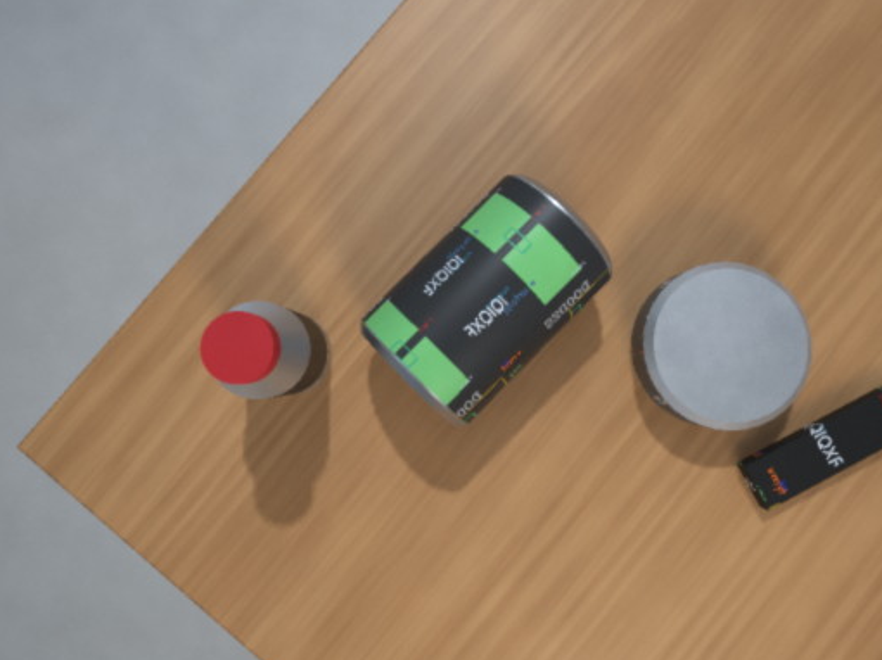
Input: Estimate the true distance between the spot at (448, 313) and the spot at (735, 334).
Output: 14.8 cm
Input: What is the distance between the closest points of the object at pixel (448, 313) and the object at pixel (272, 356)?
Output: 2.1 cm
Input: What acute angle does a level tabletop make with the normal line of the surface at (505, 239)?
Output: 71°
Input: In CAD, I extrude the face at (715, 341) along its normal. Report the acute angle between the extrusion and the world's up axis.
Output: 0°
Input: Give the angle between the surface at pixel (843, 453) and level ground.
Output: 0°
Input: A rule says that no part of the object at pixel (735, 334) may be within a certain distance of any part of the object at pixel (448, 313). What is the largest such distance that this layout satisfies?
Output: 2.6 cm
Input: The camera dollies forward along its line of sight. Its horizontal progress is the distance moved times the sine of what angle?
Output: 3°
